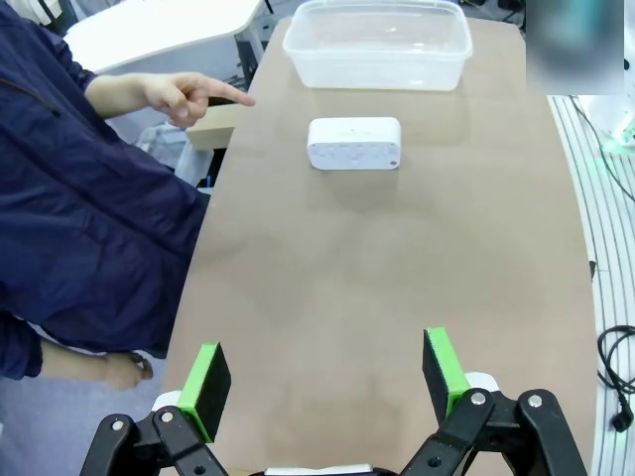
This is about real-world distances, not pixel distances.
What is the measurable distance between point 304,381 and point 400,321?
0.143 meters

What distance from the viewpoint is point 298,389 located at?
0.426m

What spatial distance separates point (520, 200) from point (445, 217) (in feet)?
0.416

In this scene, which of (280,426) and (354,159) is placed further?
(354,159)

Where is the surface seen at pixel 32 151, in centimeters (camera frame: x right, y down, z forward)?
(-37.3, -12.0, 34.7)

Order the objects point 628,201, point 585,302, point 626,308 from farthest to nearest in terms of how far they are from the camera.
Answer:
point 628,201
point 626,308
point 585,302

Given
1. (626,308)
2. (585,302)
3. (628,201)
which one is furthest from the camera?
(628,201)

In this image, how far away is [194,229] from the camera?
65.2cm

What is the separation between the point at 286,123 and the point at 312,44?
0.219 metres

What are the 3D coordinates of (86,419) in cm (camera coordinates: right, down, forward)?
(-116.4, 87.5, 137.0)

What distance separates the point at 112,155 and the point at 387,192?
0.418 meters

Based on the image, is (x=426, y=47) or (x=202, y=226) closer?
(x=202, y=226)

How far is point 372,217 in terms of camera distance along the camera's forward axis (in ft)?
1.681

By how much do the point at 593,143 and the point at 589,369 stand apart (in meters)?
0.581

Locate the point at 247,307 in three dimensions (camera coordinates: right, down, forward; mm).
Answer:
(-100, 88, 482)

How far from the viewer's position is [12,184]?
329 mm

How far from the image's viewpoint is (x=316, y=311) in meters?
0.466

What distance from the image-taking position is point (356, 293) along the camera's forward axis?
18.45 inches

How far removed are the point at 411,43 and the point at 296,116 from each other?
31.6 centimetres

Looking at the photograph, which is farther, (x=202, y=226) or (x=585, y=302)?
(x=202, y=226)

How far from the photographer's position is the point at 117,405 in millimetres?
1388

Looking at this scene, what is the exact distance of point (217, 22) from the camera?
84.8 cm

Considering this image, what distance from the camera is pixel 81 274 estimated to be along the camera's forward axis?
1.394 ft
